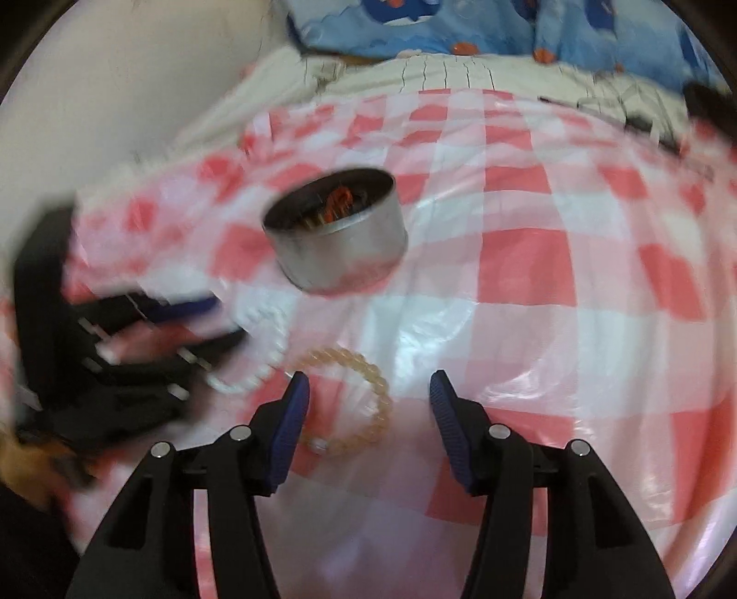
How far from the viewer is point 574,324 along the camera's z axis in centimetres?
11.5

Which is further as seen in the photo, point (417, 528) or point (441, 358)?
point (441, 358)

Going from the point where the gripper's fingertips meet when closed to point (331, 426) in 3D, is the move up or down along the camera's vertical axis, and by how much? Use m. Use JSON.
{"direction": "down", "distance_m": 0.020}

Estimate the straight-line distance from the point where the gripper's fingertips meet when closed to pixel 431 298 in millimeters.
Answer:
58

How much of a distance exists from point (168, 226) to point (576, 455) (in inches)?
16.91

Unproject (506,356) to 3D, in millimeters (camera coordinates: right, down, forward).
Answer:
(64, 22, 121)

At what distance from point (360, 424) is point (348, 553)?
62 mm

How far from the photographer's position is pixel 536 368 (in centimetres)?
11.3

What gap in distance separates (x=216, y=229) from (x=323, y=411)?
209 mm

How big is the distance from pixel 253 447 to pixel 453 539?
84 mm

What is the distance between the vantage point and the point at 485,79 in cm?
44.2

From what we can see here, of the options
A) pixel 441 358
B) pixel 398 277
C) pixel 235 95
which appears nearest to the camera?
pixel 441 358

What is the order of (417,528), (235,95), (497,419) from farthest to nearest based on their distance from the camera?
(235,95) > (497,419) > (417,528)

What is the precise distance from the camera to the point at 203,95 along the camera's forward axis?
0.55 metres

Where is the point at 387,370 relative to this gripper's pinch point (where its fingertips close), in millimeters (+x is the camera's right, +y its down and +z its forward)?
(7, -7, 7)

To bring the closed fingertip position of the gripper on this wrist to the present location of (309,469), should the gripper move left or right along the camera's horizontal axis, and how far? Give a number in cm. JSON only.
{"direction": "left", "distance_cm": 2.9}

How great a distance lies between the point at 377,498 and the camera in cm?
9.9

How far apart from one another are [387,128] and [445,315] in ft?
1.15

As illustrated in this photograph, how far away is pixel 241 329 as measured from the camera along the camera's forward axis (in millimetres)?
174

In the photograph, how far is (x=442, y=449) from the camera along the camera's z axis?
10.7 cm

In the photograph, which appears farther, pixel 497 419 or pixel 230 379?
pixel 230 379

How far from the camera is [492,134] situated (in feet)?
0.87

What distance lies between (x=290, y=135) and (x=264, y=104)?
0.838ft

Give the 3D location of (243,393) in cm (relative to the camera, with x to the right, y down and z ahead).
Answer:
(-7.5, 5.0, 15.1)

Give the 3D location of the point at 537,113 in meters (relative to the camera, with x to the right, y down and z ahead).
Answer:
(0.248, -0.290, 0.291)

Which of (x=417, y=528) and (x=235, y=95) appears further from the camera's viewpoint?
(x=235, y=95)

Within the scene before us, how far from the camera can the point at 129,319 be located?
0.463ft
